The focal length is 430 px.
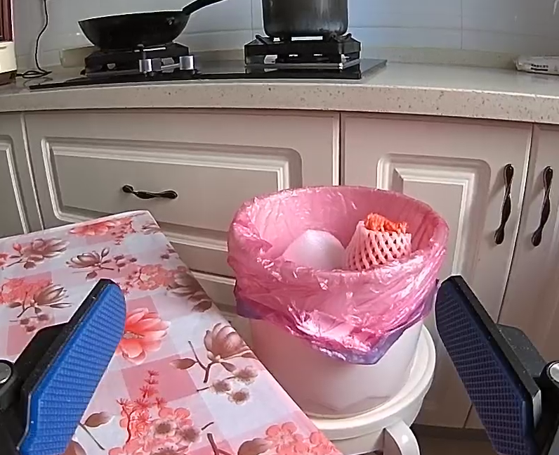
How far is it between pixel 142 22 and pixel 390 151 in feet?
2.234

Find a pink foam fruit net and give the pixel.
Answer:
[377, 245]

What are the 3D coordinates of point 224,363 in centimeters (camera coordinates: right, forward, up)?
(-5.0, 38.4, -12.6)

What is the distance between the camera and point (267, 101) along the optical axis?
0.642m

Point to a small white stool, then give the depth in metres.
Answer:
[377,415], 0.491 metres

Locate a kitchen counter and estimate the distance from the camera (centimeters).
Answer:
[419,99], 56.5 centimeters

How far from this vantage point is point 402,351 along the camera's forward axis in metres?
0.454

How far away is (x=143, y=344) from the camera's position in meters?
0.405

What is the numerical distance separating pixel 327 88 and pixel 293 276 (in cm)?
32.8

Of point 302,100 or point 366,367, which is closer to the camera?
point 366,367

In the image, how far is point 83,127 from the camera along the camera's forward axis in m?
0.824

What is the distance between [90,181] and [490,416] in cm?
92.9

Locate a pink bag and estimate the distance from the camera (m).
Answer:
(334, 287), 0.383 m

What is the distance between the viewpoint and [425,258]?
1.305ft

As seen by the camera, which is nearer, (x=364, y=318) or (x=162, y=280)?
(x=364, y=318)

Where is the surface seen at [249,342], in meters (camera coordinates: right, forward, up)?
(-0.031, 0.447, -0.122)

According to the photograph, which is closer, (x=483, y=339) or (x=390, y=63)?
(x=483, y=339)

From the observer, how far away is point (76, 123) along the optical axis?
82.5 cm

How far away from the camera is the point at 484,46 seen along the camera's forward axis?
0.996m

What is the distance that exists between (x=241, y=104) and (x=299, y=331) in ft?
1.291

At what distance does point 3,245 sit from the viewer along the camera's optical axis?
590 mm
